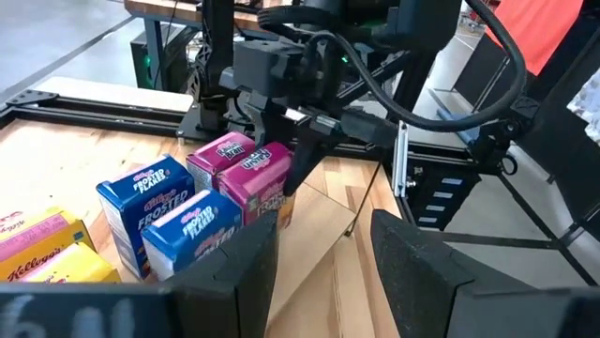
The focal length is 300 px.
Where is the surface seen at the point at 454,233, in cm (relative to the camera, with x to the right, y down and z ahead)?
(87.2, 35.4, 173.0)

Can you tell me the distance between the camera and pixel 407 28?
207 millimetres

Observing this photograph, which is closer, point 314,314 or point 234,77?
point 234,77

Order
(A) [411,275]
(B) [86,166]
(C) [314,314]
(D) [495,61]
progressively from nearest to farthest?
(A) [411,275], (C) [314,314], (B) [86,166], (D) [495,61]

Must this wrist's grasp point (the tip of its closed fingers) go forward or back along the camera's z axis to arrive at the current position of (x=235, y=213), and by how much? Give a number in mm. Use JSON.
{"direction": "forward", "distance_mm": 158}

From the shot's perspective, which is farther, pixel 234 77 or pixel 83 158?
pixel 83 158

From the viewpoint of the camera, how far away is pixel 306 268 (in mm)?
379

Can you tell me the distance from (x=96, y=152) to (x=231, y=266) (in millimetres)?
599

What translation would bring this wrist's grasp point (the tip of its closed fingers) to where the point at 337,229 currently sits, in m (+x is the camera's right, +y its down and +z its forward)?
(0.040, 0.064, 0.328)

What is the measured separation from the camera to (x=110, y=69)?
2703mm

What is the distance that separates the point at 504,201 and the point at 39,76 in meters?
3.642

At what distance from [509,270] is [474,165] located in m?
1.259

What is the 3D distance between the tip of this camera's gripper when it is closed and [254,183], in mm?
173

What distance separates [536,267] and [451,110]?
1869 millimetres

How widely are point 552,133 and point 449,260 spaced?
2905 millimetres

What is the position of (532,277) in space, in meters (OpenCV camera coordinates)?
(1.202, 0.553, 1.568)

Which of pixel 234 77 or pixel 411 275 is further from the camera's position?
pixel 234 77

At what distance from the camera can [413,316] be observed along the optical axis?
0.076 meters

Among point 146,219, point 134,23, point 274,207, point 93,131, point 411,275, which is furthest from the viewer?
point 134,23

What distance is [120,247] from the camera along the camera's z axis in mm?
310

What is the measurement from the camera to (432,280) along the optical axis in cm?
6.7

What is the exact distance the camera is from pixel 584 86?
6.858ft

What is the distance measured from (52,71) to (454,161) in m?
3.153

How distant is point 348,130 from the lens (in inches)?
9.83

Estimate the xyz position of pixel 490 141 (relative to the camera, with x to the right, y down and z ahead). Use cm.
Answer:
(40.8, -6.5, 65.1)

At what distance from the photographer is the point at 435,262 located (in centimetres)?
6.8

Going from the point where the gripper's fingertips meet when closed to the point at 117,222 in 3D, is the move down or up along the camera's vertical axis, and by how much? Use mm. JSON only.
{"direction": "down", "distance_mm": 27}
